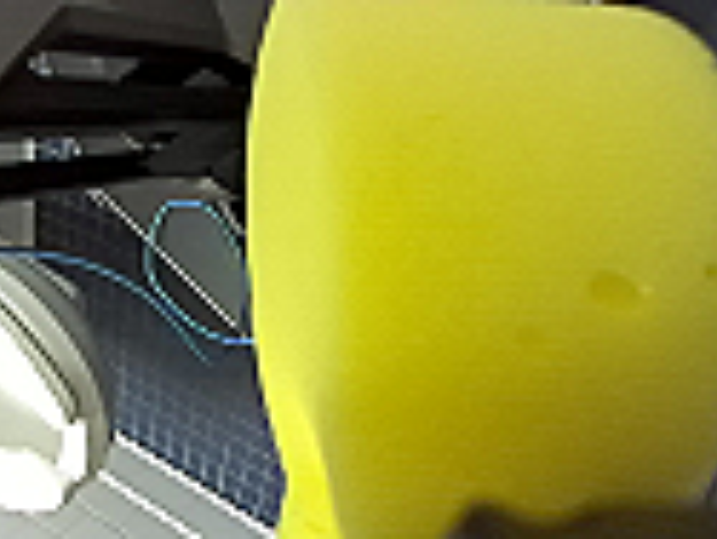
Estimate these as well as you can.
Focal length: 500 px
How far is the spot at pixel (54, 478) away from the spot at pixel (186, 60)?
A) 0.245 m
B) 0.623 m
C) 0.994 m
D) 0.391 m

B

Which is further into the scene, the spot at pixel (20, 192) or the spot at pixel (37, 215)?
A) the spot at pixel (37, 215)
B) the spot at pixel (20, 192)

A

what depth is the spot at pixel (88, 501) at
A) 1.908 m
B) 0.574 m
C) 1.046 m

C

Could you figure out which of the spot at pixel (186, 60) and the spot at pixel (134, 203) is farther away?
A) the spot at pixel (186, 60)
B) the spot at pixel (134, 203)

B

From the camera, how far is the spot at pixel (54, 478)?
A) 0.649 m
B) 0.411 m

A

